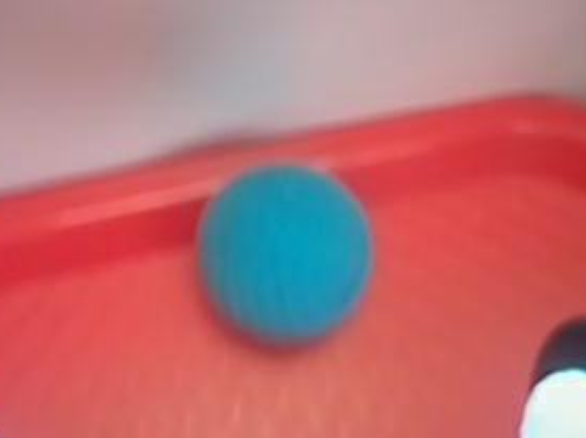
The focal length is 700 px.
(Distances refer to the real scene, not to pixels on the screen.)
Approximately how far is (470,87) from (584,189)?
1.76 inches

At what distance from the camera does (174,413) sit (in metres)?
0.17

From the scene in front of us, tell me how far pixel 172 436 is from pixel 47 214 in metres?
0.06

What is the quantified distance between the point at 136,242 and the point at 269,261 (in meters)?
0.04

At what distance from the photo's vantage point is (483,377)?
0.588 ft

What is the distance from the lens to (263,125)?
7.18 inches

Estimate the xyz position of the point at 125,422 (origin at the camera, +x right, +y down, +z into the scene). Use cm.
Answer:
(-3.9, 4.7, 16.5)

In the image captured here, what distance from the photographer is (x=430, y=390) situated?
17.6 cm

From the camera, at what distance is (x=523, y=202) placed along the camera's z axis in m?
0.20

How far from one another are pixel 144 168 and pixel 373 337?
0.239 ft

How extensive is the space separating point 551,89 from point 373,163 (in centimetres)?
6.3

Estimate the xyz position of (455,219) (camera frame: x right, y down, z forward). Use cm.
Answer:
(4.5, 0.0, 19.4)

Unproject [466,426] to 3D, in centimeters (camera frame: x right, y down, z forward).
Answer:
(4.2, 5.0, 17.4)

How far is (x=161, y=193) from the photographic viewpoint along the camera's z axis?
0.594ft

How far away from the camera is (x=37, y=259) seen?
174 mm

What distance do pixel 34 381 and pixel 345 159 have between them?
0.316ft

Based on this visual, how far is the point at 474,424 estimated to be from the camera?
0.17 meters

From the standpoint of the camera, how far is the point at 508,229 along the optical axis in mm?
195
